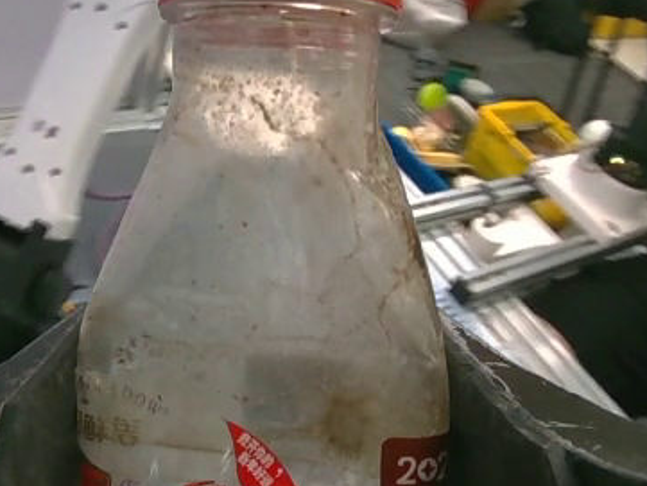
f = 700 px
From this vantage point, how far off is the spot at (640, 124)? I need it in m. Answer in JSON.
Answer: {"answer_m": 0.921}
Could you check if the spot at (158, 341) is closer to the camera than 0.16 m? Answer in JSON.
Answer: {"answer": true}
between the spot at (375, 8) and the spot at (416, 13) which is further from camera
Answer in JSON.
Answer: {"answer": "spot at (416, 13)"}
Which sits further from the lens, the spot at (293, 221) or the spot at (490, 15)? Answer in JSON.
Answer: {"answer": "spot at (490, 15)"}
Estimate depth: the spot at (484, 164). I need it in m. Answer in JSON.
Answer: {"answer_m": 2.564}
How far is it from the spot at (416, 13) over to the spot at (158, 341)? I need it in m. Answer in JSON.
Answer: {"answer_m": 3.249}
How distant is the spot at (375, 8) from the spot at (293, 221)? I need it in m. Answer in JSON.
Answer: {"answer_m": 0.037}
